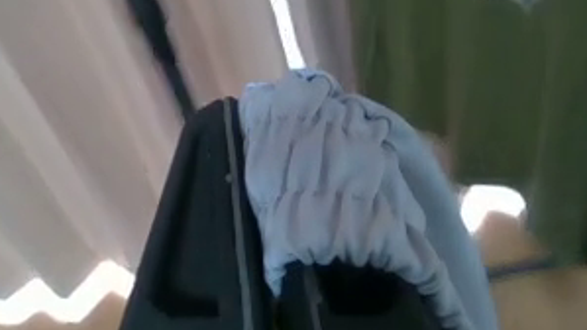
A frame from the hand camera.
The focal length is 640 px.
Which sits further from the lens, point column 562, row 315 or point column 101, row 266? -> point column 101, row 266
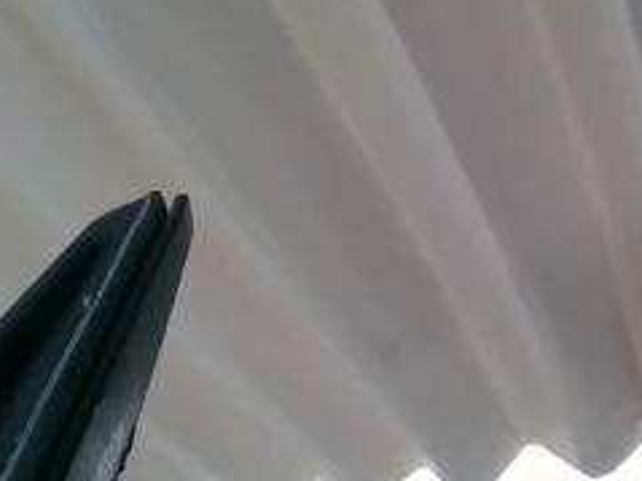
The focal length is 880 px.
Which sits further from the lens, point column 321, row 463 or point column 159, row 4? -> point column 321, row 463
